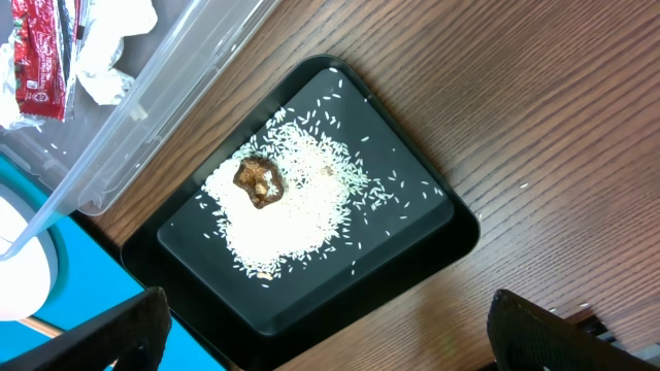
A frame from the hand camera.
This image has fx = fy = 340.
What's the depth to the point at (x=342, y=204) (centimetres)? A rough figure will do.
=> 29 cm.
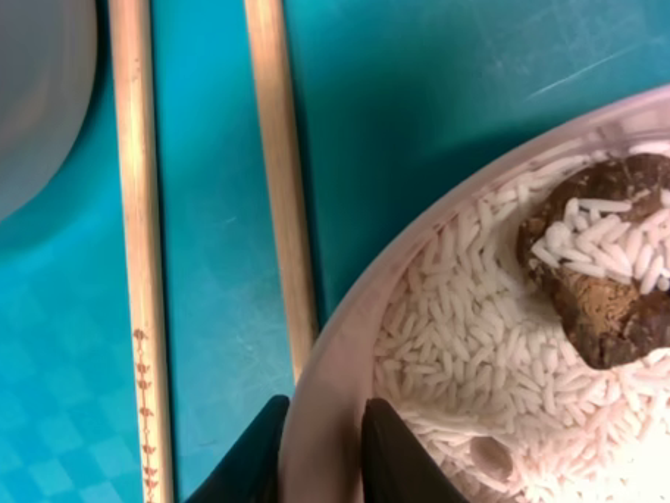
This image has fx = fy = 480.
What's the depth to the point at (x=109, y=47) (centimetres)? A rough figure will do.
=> 10 cm.
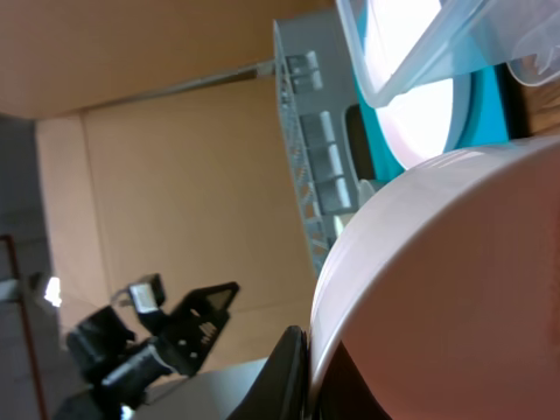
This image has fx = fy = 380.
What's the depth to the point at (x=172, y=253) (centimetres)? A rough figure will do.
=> 105 cm.
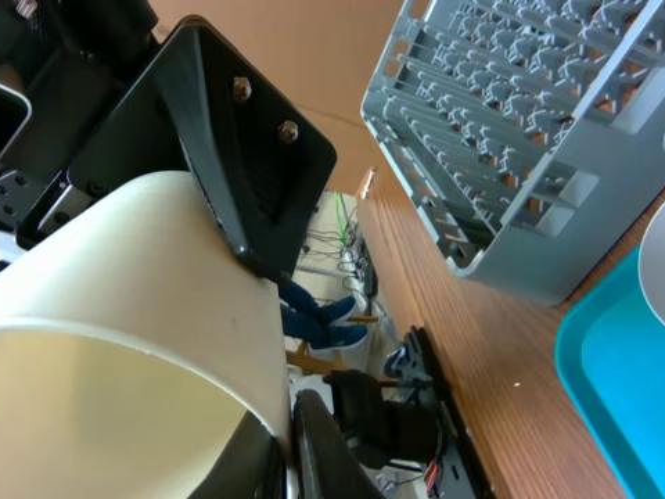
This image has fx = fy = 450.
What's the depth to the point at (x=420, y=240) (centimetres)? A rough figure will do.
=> 71 cm.
